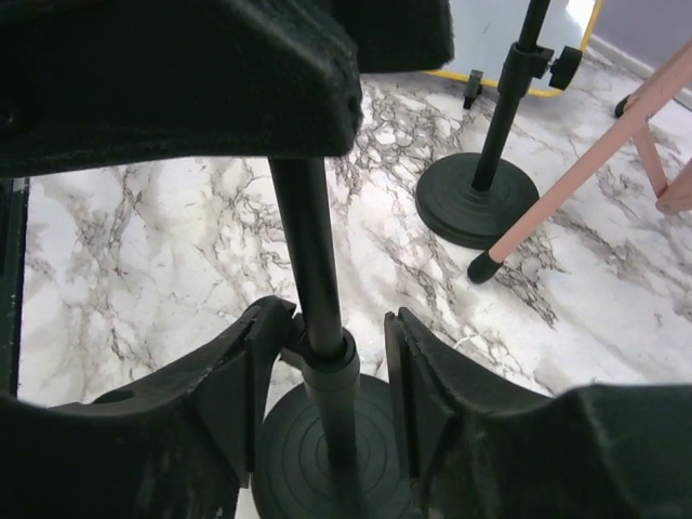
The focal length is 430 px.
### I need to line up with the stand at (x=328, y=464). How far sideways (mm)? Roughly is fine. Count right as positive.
-7

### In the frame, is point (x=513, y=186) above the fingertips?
yes

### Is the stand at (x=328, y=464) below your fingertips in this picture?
yes

